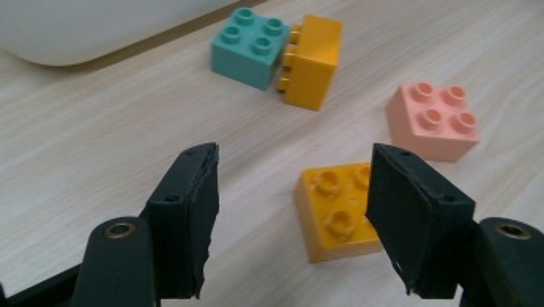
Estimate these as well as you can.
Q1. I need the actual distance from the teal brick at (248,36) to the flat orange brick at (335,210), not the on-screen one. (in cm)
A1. ~10 cm

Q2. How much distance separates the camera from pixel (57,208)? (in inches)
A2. ~5 in

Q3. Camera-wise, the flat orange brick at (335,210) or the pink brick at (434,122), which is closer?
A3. The flat orange brick

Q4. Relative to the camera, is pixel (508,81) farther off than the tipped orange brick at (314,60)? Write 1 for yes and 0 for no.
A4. 1

